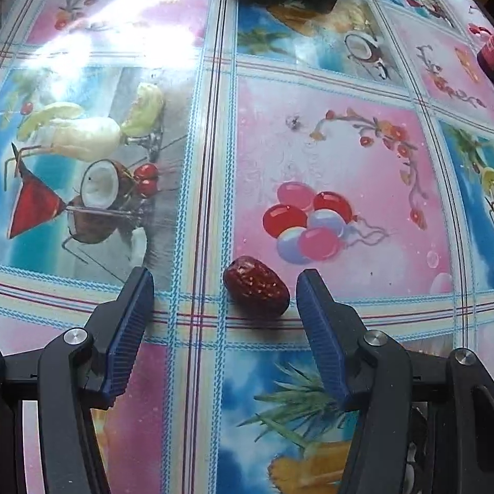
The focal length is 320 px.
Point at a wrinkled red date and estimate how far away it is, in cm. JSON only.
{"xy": [249, 281], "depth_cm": 11.7}
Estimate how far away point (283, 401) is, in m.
0.115
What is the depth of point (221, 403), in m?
0.112
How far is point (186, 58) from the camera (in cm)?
18.2
